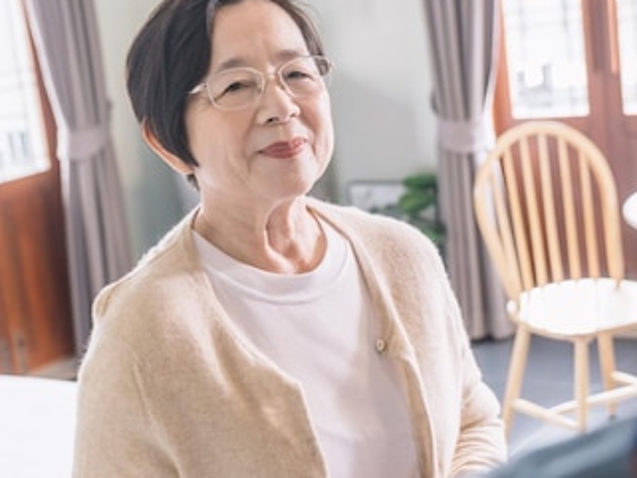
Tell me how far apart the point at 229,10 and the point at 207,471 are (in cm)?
45

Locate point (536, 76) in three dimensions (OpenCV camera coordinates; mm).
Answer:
(860, -640, 4531)

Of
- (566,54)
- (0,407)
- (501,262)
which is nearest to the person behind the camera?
(0,407)

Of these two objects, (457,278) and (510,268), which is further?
(457,278)

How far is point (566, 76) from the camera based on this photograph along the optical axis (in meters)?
4.44

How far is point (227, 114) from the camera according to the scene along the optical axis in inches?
44.5

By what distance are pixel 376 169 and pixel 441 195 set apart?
0.43 meters

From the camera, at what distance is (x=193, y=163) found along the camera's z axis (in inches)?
46.7

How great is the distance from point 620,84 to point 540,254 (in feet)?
3.71

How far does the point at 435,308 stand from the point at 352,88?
3717 mm

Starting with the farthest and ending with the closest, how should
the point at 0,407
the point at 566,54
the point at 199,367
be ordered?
the point at 566,54
the point at 0,407
the point at 199,367

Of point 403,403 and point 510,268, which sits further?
point 510,268

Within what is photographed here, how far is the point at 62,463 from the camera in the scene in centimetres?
223

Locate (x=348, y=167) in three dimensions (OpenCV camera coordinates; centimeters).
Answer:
(13, -31, 501)

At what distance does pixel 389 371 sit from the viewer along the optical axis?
46.5 inches

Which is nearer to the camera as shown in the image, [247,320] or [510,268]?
[247,320]

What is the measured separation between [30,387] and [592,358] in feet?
7.58

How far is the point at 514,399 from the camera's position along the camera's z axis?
10.8ft

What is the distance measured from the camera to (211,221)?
119 cm

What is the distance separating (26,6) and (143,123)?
3.42m

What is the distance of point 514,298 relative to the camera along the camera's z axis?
10.7 ft

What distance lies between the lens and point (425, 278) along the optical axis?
4.14 feet

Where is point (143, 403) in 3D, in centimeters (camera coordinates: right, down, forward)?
(-16, 15, 102)
